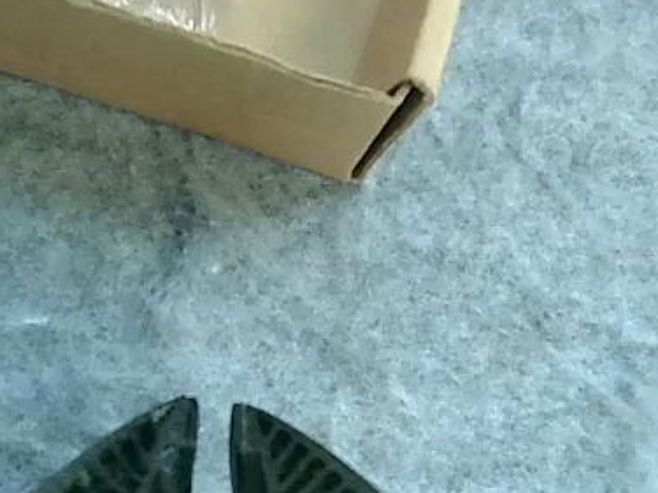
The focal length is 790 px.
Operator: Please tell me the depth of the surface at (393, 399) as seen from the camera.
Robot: 15.7 cm
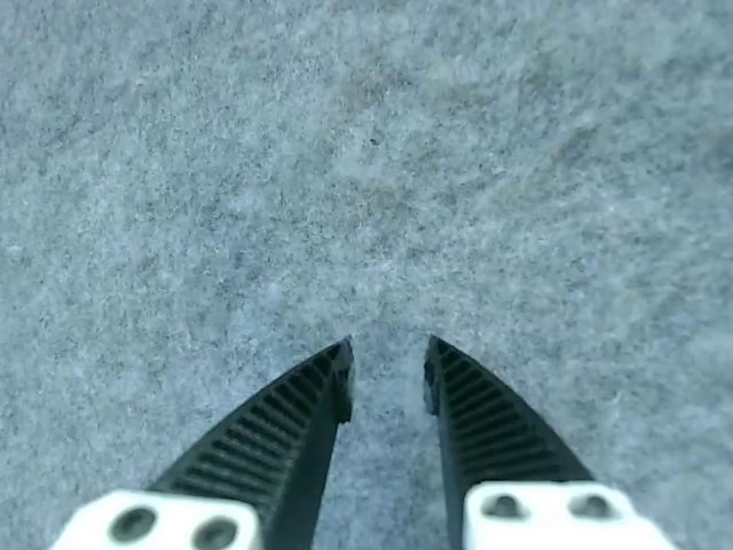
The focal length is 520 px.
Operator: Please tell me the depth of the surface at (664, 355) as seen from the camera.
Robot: 10.6 cm
